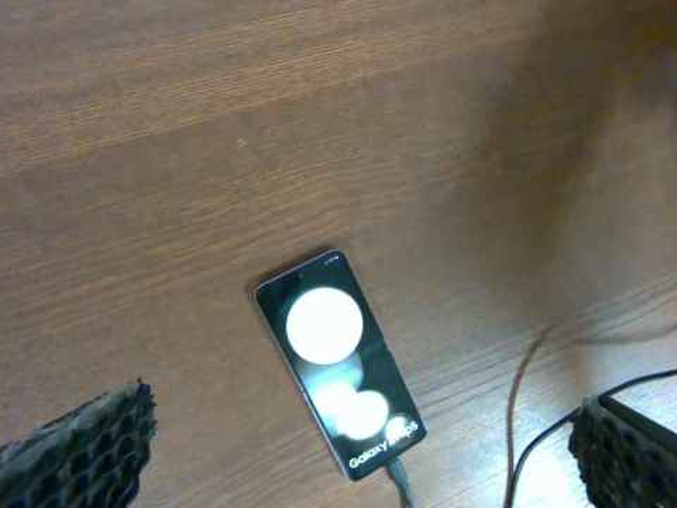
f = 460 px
the phone at (310, 301) depth along approach from fingertips:
21.3 cm
